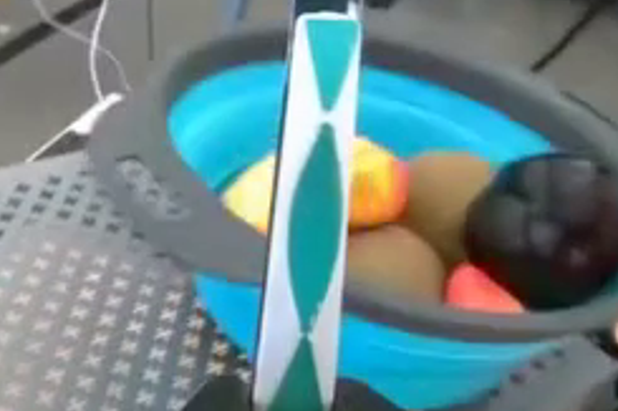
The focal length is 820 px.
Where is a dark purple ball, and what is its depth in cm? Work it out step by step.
Pixel: (558, 220)
Edges: (507, 288), (604, 165)
Size in pixels = sqrt((604 - 507)^2 + (288 - 165)^2) = 157 px
Physical size: about 5.5 cm
Depth = focal length * physical size / size in pixels = 820 * 5.5 / 157 = 28.7 cm
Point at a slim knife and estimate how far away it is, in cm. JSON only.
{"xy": [288, 273], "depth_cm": 9.8}
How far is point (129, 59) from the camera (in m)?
2.552
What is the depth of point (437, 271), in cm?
30.1
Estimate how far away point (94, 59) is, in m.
2.521
